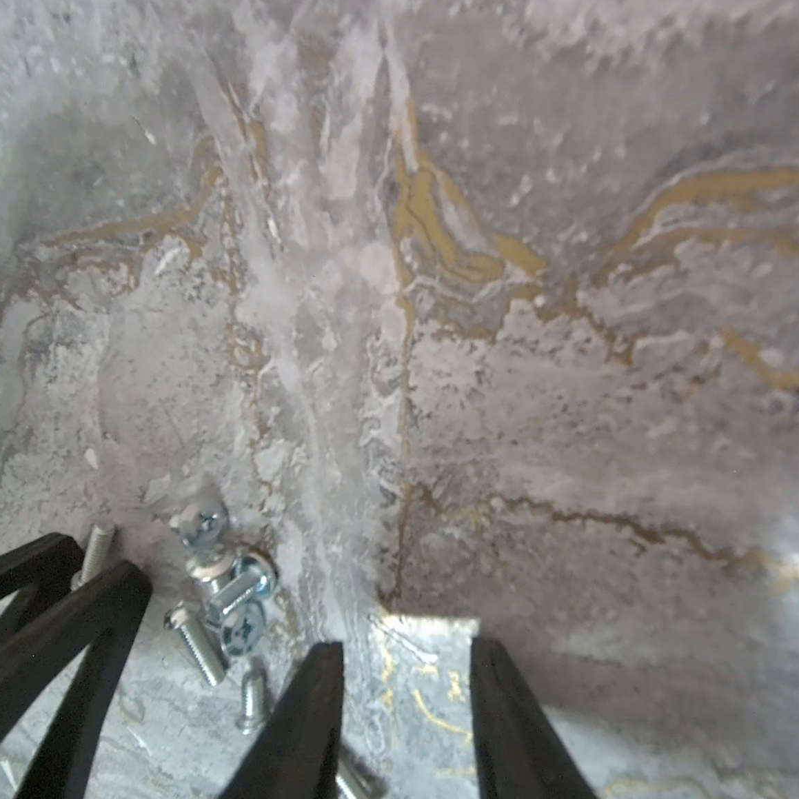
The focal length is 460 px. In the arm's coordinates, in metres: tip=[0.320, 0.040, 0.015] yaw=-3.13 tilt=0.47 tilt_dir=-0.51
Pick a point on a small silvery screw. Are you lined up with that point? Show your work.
Small silvery screw: pixel (182, 621)
Going straight down, the gripper lands at: (427, 640)
Offset right in the image ~ -0.073 m
Offset up in the image ~ -0.016 m (measured parallel to the ground, though from here the point appears above the landing spot)
Image right, in the arm's axes = (cos(yaw), sin(yaw)) = (cos(-3.13), sin(-3.13)) = (-1.000, -0.012)
Image up, in the arm's axes = (-sin(yaw), cos(yaw)) = (0.012, -1.000)
Move = offset right * image right + offset up * image up = -0.073 * (-1.000, -0.012) + (-0.016) * (0.012, -1.000) = (0.073, 0.017) m
New position = tip + move = (0.320, 0.040) + (0.073, 0.017) = (0.393, 0.057) m
Length of the move = sqrt(0.073**2 + 0.017**2) = 0.075 m
Lined up (within 0.02 m)? 0.075 >= 0.02, so no
